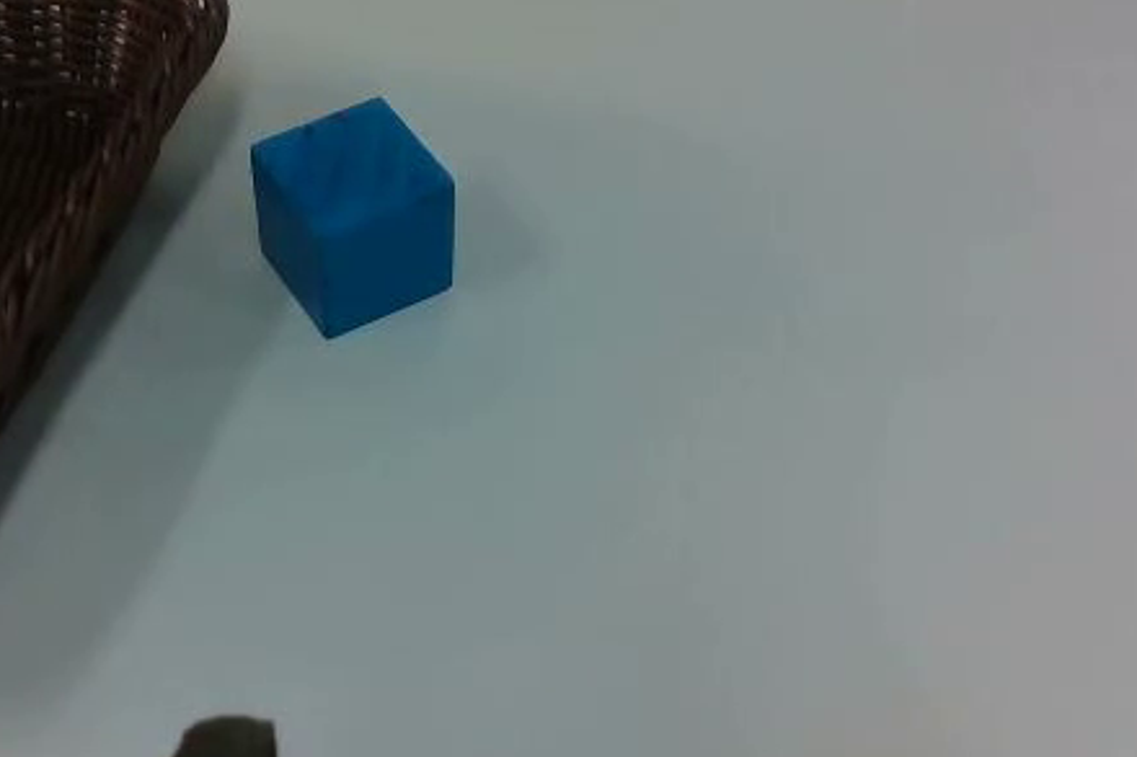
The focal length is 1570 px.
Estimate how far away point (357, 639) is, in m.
0.437
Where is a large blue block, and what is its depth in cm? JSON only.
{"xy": [352, 189], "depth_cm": 48.4}
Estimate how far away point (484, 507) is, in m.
0.465
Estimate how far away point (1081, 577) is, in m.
0.443
